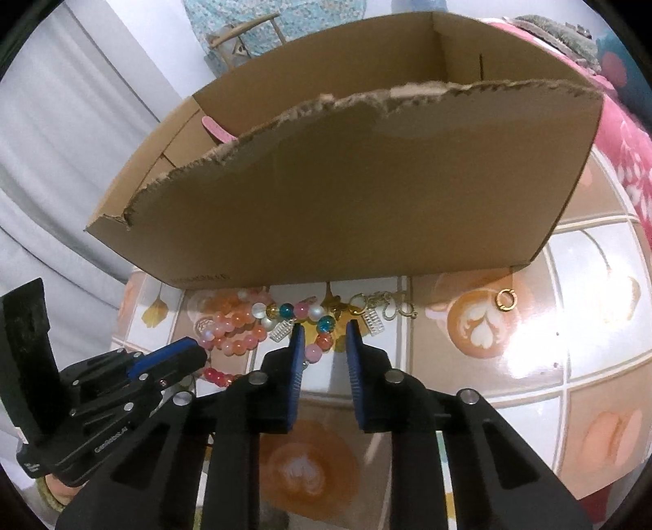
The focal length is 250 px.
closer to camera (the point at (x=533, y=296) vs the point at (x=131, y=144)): The point at (x=533, y=296).
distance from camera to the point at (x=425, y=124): 0.061 metres.
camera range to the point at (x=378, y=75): 0.218 metres.
